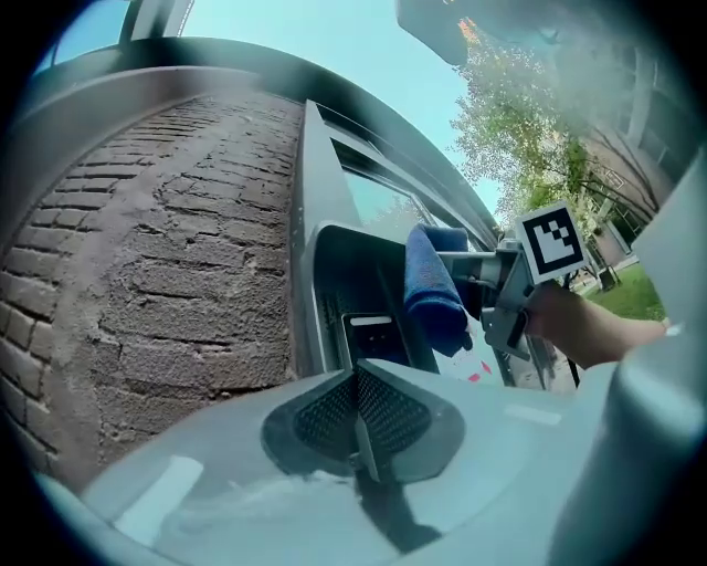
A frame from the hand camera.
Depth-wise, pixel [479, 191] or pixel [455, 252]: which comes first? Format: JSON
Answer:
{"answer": "pixel [455, 252]"}
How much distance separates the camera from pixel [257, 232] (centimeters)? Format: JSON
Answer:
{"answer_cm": 32}
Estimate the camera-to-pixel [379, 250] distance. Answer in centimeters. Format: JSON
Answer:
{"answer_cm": 18}
